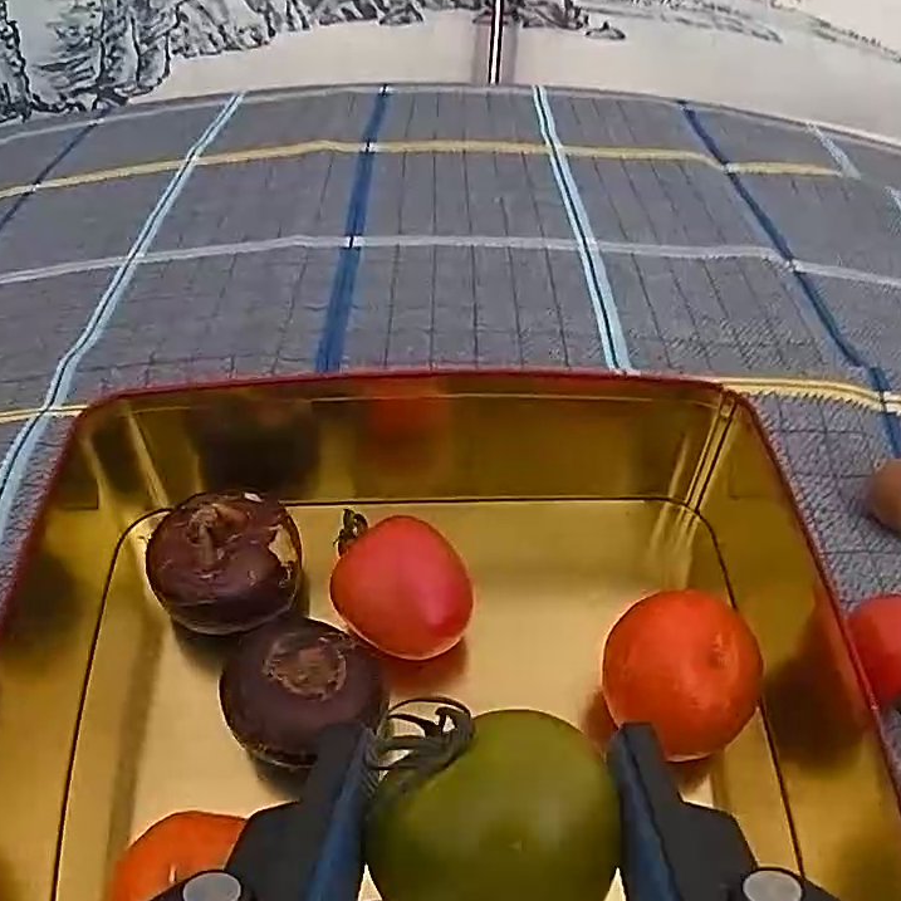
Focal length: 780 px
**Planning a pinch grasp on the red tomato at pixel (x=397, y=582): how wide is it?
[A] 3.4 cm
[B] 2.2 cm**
[A] 3.4 cm

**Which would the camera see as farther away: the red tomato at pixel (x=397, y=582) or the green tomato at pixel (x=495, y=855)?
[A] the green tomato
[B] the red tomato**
[B] the red tomato

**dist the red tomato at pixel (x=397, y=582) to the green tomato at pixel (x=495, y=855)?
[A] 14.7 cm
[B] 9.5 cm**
[B] 9.5 cm

